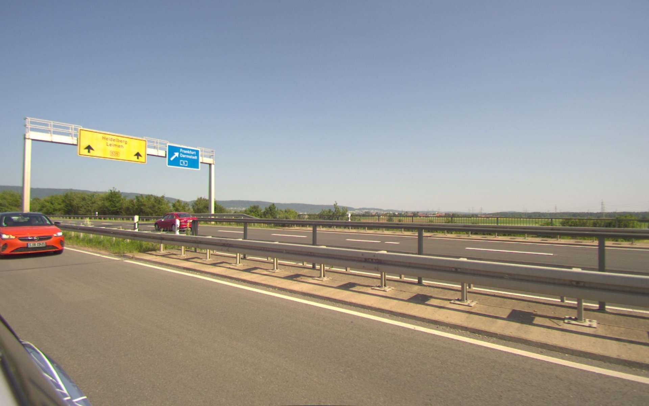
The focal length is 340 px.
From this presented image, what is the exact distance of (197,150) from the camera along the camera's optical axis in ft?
114

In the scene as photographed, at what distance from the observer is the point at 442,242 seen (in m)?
16.7

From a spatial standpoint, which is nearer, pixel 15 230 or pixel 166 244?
pixel 166 244

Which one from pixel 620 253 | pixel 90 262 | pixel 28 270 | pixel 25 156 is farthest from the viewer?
pixel 25 156

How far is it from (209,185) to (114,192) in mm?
34120

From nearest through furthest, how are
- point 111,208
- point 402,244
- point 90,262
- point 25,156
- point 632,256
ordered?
point 90,262
point 632,256
point 402,244
point 25,156
point 111,208

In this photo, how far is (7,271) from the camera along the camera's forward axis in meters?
8.17

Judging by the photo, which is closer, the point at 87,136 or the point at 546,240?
the point at 546,240

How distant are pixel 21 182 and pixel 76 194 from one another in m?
53.7

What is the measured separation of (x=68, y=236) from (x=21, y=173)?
12.2 meters

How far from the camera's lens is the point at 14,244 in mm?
11763

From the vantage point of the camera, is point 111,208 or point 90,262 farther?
point 111,208

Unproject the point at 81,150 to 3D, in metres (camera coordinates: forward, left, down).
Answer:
(26.68, 18.82, -3.99)

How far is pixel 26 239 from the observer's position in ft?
39.3

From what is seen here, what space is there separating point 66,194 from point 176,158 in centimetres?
5890

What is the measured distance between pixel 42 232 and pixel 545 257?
60.2 feet

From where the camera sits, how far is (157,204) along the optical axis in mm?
51204

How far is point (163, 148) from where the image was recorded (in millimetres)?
32811

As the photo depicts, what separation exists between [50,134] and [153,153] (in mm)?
7621

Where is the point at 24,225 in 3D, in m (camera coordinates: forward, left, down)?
(12.64, 11.05, 0.84)

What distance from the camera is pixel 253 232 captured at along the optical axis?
81.0ft

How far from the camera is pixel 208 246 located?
8310 millimetres

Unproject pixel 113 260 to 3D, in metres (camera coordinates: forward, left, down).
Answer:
(10.05, 6.13, 1.68)
